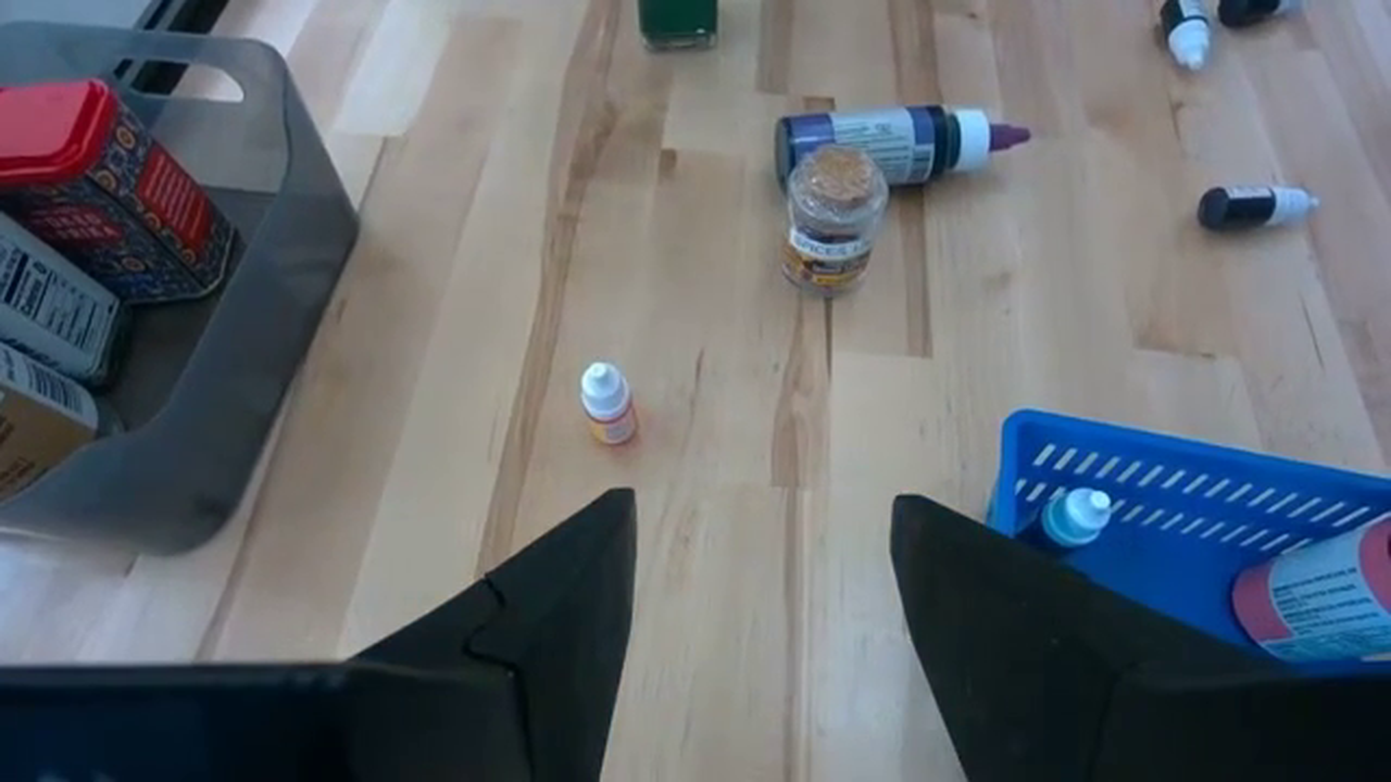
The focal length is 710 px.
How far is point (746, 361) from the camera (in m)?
0.303
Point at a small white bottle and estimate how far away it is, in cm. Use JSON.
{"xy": [1074, 518], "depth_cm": 22.4}
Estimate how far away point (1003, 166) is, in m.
0.350
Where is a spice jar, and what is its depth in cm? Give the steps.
Pixel: (837, 187)
Opposite edges: (831, 294), (840, 147)
Apparent size = √((840 - 831)² + (294 - 147)²) = 147 px
Real size ≈ 6.2 cm
Depth = focal length × real size / apparent size = 710 × 6.2 / 147 = 29.9 cm
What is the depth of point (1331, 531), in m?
0.235
